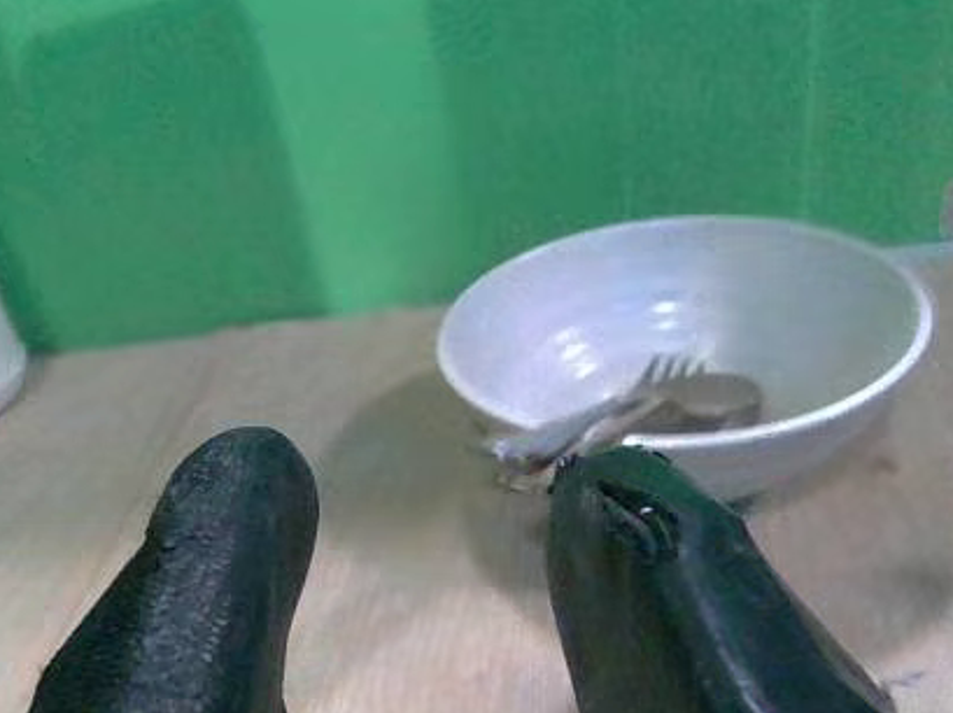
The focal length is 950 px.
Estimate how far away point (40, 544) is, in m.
0.378
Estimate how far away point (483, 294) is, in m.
0.347
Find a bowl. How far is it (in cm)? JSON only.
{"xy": [693, 332], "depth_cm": 35.8}
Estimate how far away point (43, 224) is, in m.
0.489
